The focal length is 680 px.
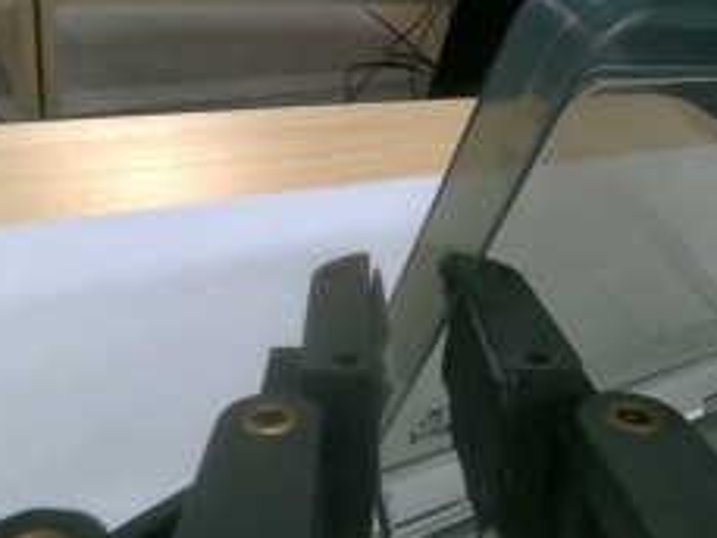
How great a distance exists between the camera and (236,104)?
64.99 inches

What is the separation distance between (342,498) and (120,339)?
17.5 cm

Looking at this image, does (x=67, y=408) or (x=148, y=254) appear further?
(x=148, y=254)

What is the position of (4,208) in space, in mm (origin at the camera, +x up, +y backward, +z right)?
(26, -291, -154)

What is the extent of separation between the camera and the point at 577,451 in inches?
2.64

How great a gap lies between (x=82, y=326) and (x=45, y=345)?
0.014 m

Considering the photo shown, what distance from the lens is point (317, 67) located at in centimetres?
188.5

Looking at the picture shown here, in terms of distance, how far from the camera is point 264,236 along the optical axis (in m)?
0.287

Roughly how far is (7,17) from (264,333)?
136.4 centimetres

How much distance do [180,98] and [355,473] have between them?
1641 mm

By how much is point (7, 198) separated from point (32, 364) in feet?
0.373

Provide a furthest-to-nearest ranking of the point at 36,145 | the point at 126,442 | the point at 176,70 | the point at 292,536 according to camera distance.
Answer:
1. the point at 176,70
2. the point at 36,145
3. the point at 126,442
4. the point at 292,536

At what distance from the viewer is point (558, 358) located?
75mm

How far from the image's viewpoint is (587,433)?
6.6cm

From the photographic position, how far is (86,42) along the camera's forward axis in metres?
1.661

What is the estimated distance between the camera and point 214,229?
283mm

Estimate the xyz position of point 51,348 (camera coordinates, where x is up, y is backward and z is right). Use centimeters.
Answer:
(-2.6, -22.1, -10.1)

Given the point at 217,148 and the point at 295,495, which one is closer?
the point at 295,495

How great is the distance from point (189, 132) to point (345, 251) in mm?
133

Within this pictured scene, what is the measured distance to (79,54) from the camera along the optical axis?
162.0 cm

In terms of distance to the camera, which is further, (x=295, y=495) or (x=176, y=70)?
(x=176, y=70)

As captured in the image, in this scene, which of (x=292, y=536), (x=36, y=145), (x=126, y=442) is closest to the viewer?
(x=292, y=536)

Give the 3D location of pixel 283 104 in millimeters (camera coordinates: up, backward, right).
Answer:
(412, -1704, -190)
